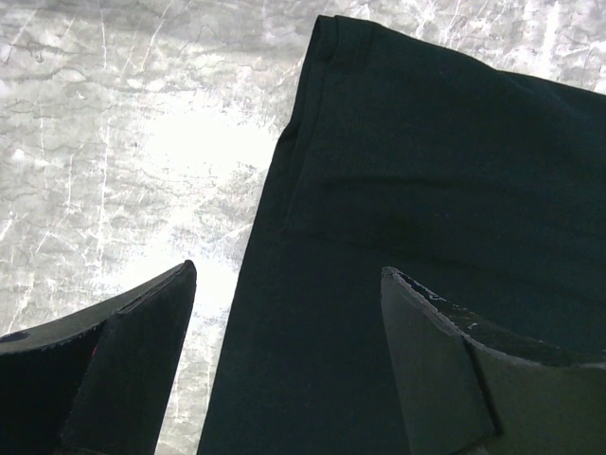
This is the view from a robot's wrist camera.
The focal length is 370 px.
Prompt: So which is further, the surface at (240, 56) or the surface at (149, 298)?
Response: the surface at (240, 56)

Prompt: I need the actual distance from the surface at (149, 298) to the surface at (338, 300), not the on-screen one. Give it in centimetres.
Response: 17.7 centimeters

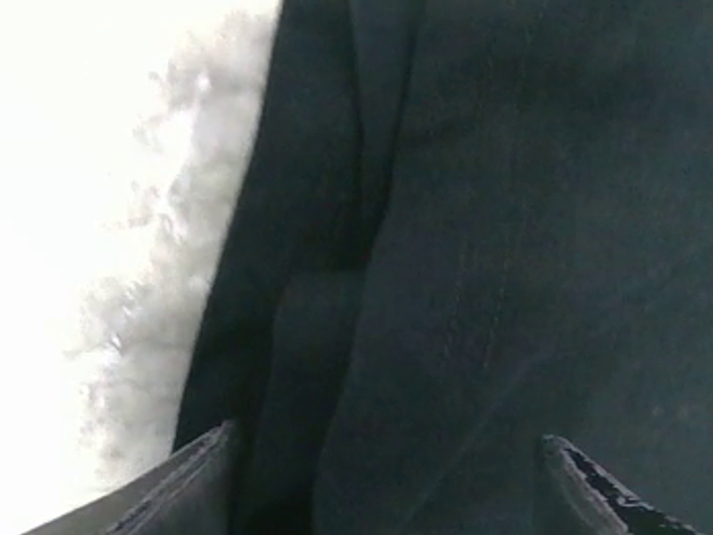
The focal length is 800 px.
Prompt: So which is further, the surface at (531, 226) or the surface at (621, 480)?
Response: the surface at (621, 480)

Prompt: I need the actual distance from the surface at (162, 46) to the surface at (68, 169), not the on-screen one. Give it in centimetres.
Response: 2.6 centimeters

